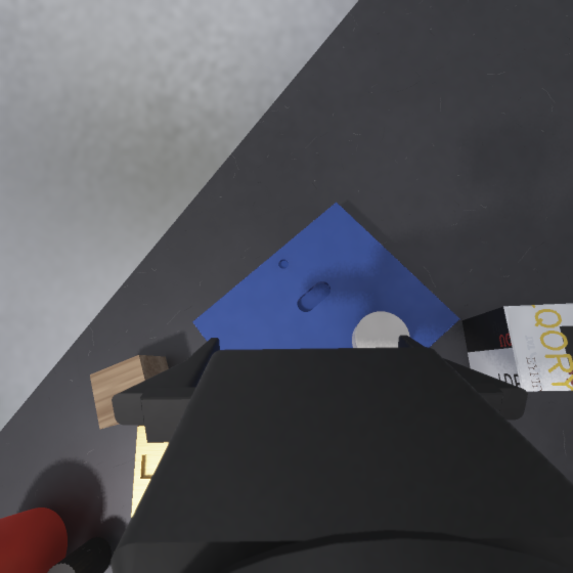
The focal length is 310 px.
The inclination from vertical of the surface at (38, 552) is 7 deg.
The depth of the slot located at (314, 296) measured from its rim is 0.6 cm.
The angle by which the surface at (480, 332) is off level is 90 deg.
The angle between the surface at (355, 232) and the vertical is 90 deg.
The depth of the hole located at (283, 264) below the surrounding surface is 0.3 cm.
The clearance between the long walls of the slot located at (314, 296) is 1.3 cm.
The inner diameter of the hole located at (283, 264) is 0.8 cm.
